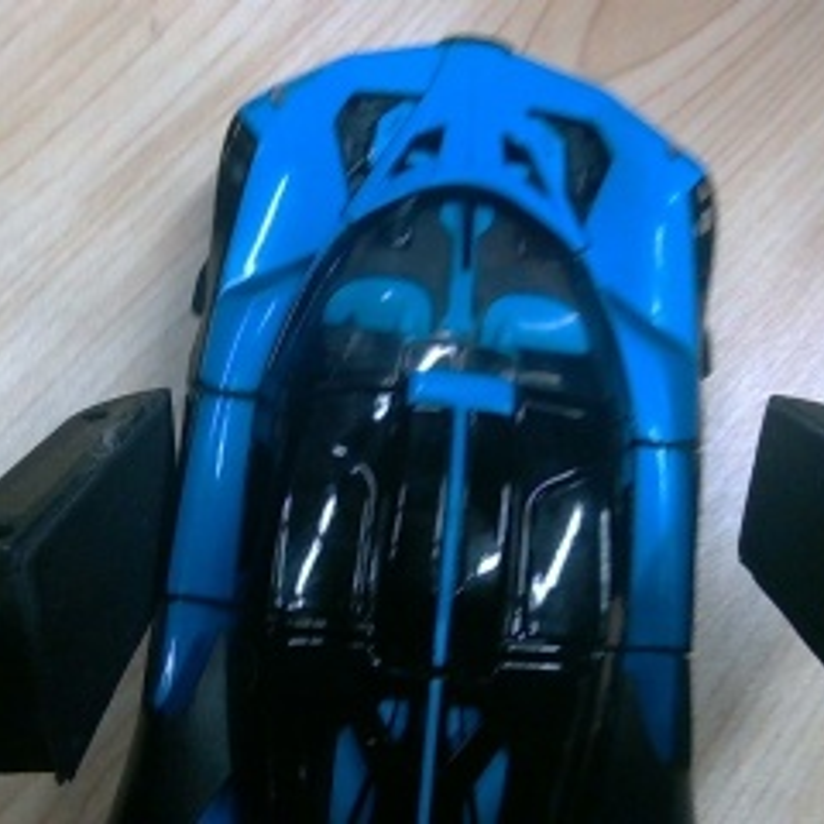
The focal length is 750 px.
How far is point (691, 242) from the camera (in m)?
0.097
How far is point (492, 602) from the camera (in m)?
0.080
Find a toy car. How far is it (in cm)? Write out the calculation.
Location: (434, 561)
Opposite edges: (185, 420), (696, 445)
Span in the image = √((696 − 185)² + (445 − 420)²) = 512 px
Real span ≈ 6.0 cm
Distance from the camera = focal length × real span / span in the image = 750 × 6.0 / 512 = 8.8 cm
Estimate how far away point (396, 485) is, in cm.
8.3
